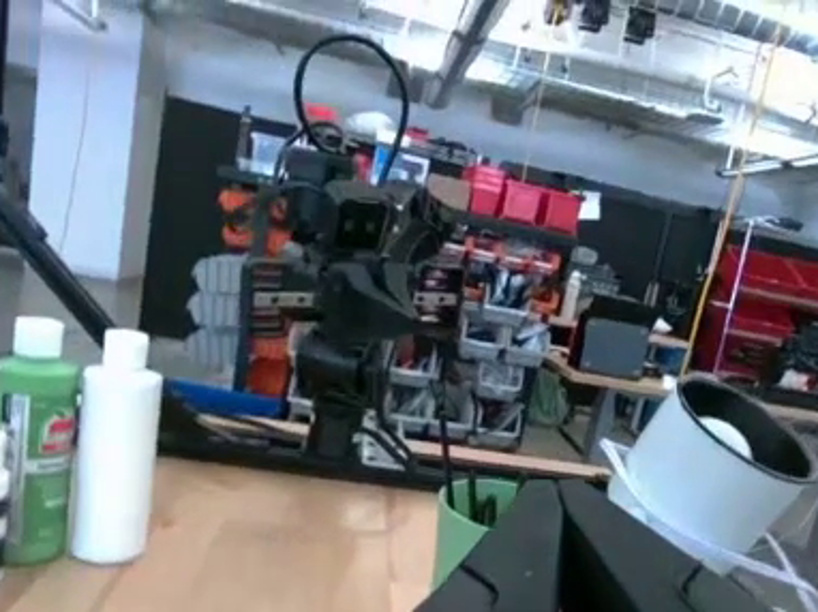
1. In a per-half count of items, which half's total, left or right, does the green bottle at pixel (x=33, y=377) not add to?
right
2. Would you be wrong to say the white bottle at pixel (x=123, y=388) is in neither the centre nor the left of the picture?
yes
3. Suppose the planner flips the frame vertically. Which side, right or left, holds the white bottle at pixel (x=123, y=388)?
left
